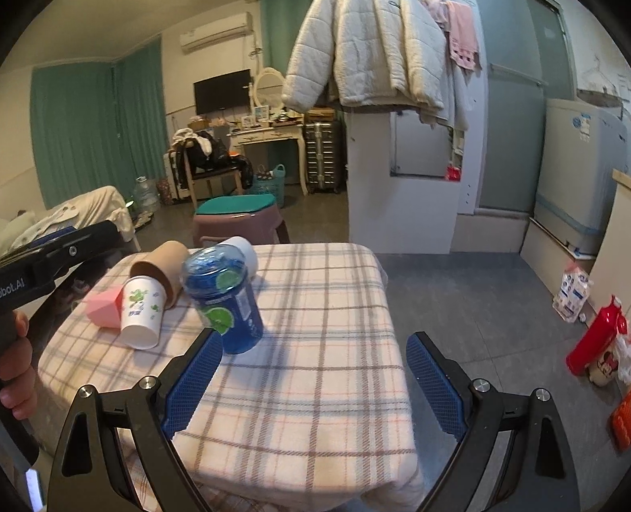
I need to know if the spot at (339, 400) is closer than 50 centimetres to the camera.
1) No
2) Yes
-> 2
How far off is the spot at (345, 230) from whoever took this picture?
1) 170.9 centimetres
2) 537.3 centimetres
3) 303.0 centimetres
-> 1
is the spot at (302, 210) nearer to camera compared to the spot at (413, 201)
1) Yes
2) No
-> 2
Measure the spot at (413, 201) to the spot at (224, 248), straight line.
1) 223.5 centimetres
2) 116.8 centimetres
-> 2
